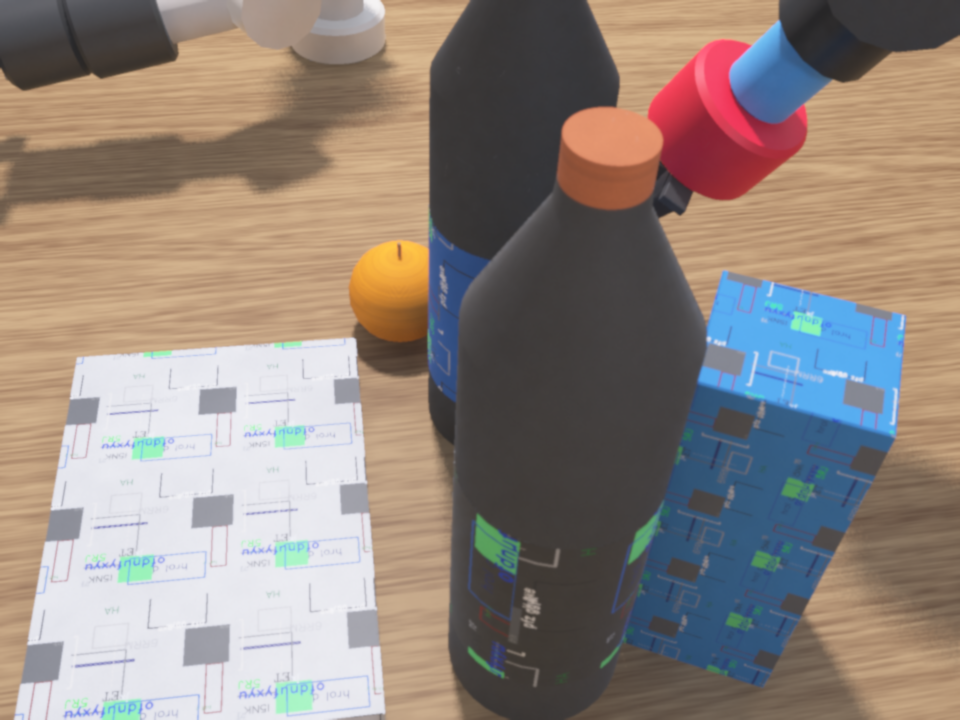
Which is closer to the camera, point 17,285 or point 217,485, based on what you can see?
point 217,485

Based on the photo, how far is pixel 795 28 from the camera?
0.497 meters

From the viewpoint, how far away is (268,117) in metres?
0.847

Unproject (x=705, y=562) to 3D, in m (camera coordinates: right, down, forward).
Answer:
(0.101, 0.091, 0.463)

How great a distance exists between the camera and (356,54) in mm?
898

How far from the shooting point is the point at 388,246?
2.138ft

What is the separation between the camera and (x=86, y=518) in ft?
1.799

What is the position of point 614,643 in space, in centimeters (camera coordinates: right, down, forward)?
(6.2, 13.0, 47.3)

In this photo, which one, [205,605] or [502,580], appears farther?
[205,605]

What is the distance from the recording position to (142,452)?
58.0 cm

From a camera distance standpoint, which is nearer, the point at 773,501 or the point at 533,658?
the point at 773,501

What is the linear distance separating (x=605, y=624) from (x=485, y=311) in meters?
0.173

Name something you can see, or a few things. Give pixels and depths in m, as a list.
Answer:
- box (767, 472): 0.409 m

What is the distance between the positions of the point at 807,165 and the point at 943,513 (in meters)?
0.337

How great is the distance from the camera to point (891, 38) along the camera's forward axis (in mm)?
459

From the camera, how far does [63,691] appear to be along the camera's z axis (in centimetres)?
48.2

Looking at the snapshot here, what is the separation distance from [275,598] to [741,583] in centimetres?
22.9

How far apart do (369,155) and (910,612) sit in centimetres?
50.9
